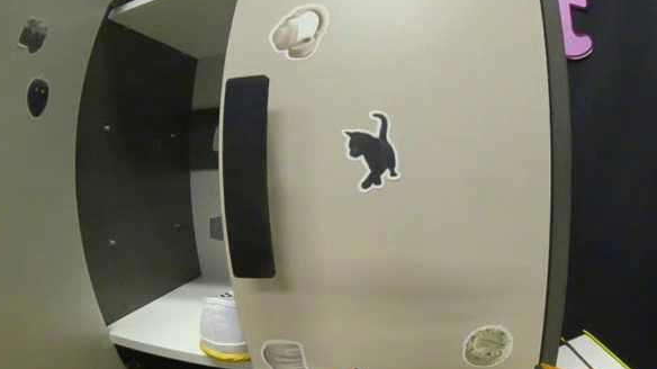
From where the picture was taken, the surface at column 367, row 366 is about 10.1 inches away.
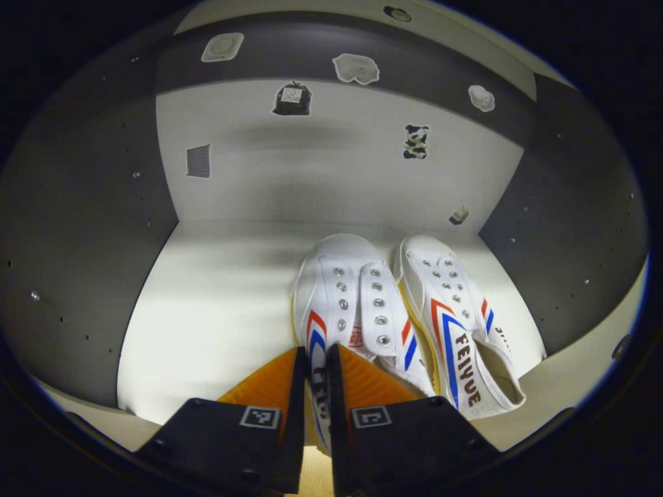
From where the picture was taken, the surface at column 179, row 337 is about 5.6 inches away.
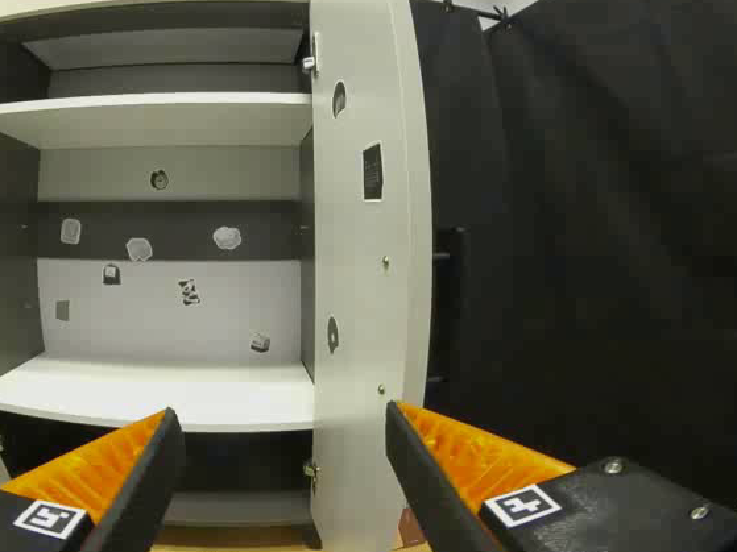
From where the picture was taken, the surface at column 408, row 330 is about 9.5 inches away.
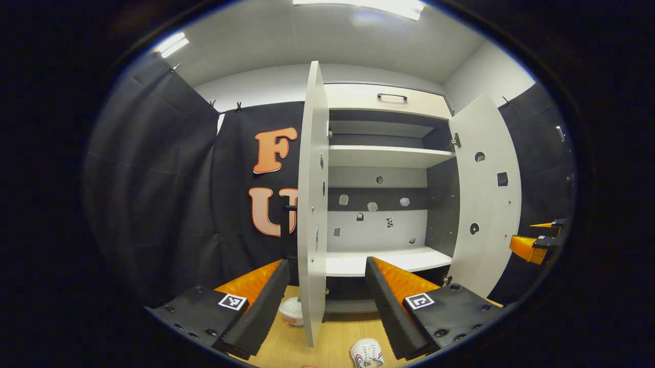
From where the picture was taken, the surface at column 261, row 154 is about 38.5 inches away.
